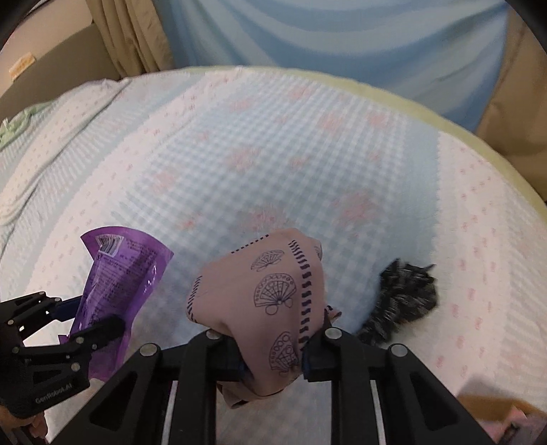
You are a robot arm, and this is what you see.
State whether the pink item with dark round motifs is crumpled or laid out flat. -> Crumpled
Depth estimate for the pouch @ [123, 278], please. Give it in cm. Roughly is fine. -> 14
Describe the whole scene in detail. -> A black gripper reaches over a bed-like surface covered in pale fabric with pink and bluish-grey areas, with a crumpled pink cloth item bearing dark round motifs between its fingers. A shiny purple packet-like item stands near a black mechanical part on the left, and a small crumpled black item lies on the right. Curtain-like fabric and a pale wall are blurred in the background.
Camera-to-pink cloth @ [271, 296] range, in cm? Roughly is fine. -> 8
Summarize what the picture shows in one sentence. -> A black robotic gripper is at a crumpled pink patterned cloth item above a pale fabric-covered surface, with a purple item to the left and a black item to the right.
